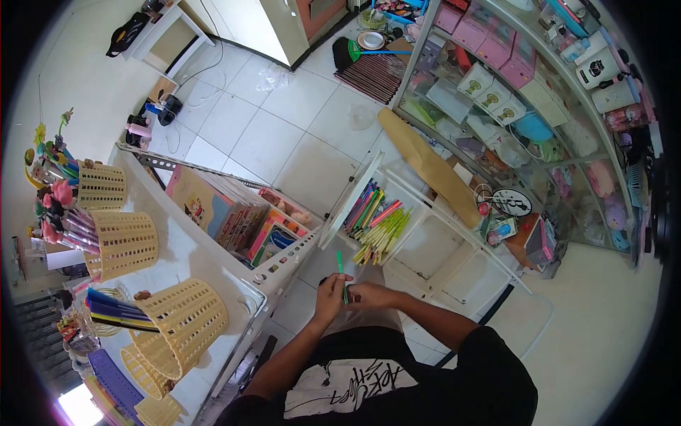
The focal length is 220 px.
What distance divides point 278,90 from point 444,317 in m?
1.492

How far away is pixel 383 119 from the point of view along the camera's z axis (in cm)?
118.8

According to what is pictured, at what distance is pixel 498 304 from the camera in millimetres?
1165

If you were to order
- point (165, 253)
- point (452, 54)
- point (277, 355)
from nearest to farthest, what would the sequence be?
point (165, 253)
point (277, 355)
point (452, 54)

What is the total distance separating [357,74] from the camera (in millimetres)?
1241

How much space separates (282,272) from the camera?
290mm

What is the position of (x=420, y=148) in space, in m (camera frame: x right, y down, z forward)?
(0.477, -0.335, 1.132)

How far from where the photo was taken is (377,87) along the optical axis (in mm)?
1232

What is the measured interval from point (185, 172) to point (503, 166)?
1.442 meters

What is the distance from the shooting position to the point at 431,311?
43.5 centimetres

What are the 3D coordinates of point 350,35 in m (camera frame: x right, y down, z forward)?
(0.111, -1.247, 1.212)

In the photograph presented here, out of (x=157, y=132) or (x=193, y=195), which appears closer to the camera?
(x=193, y=195)

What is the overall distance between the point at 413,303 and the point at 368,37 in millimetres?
1535

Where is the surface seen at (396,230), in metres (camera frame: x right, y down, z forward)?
(0.239, 0.088, 0.835)

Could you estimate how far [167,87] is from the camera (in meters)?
1.255

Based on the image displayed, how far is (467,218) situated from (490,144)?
1.624 feet

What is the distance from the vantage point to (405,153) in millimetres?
1189

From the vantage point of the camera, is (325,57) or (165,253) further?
(325,57)

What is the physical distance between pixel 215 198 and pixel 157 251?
236mm

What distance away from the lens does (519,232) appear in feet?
3.295

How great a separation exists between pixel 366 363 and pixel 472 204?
1.175 m

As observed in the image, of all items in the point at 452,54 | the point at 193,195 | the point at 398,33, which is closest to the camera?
the point at 193,195
